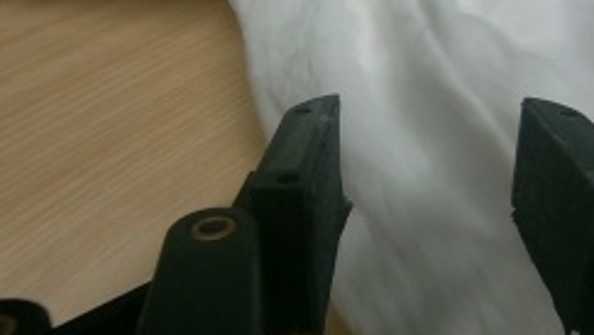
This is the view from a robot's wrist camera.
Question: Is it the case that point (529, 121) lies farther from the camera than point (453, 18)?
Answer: no

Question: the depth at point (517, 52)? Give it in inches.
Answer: 6.2

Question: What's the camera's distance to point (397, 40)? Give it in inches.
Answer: 6.6

